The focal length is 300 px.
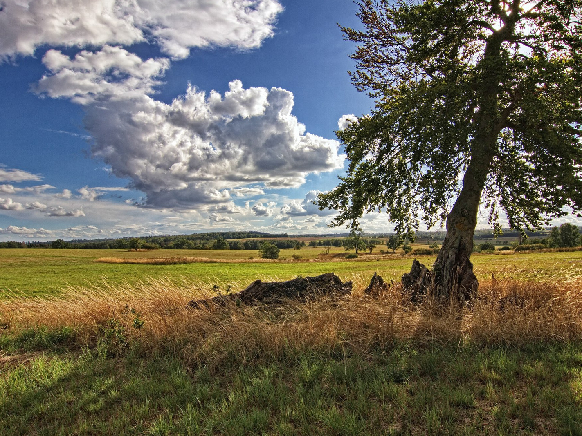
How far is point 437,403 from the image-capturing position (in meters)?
4.04

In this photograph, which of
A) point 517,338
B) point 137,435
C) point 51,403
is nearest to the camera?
point 137,435

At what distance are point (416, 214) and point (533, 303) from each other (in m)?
4.43

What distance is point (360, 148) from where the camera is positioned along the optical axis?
11.0 metres

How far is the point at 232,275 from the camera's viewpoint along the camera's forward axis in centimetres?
3503

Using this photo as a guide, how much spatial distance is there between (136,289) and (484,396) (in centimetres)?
1261

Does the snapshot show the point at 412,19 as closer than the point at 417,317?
No

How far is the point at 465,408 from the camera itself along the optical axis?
159 inches

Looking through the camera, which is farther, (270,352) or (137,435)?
(270,352)

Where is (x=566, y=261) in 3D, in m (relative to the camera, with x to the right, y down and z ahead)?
(25.60, 4.08, 27.31)

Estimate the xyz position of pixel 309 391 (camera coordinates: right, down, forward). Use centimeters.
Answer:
(28, 259, 451)

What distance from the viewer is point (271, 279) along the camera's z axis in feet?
41.7

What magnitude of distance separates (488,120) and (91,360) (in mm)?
11661

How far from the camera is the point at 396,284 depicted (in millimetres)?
11593

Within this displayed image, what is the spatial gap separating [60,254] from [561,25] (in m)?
94.5

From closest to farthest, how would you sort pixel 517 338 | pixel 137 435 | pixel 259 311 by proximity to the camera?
1. pixel 137 435
2. pixel 517 338
3. pixel 259 311

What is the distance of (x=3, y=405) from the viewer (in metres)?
4.85

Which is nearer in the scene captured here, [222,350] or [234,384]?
[234,384]

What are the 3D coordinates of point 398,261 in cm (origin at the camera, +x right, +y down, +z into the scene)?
(1932, 778, 5356)

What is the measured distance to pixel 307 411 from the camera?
4045 millimetres

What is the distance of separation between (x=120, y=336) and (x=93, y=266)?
54.0 meters

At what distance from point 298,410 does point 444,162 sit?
7.19 metres

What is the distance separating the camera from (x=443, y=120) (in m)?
7.97
